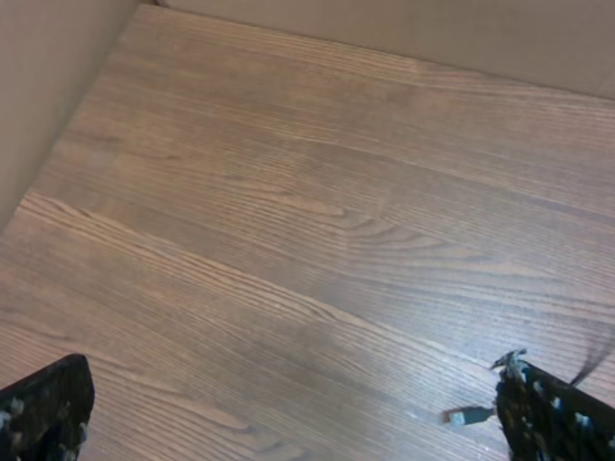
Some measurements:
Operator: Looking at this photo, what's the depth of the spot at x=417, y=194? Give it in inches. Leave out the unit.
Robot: 21.3
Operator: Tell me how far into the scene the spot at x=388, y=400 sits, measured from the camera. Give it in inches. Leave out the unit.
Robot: 18.3
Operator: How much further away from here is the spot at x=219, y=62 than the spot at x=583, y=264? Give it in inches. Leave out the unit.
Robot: 6.8
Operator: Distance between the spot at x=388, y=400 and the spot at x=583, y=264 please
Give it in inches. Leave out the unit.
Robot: 10.8
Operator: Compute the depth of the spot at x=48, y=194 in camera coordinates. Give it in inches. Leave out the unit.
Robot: 24.4
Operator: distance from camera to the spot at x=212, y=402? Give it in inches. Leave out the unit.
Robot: 19.2
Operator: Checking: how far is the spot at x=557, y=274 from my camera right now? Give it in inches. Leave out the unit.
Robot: 19.1
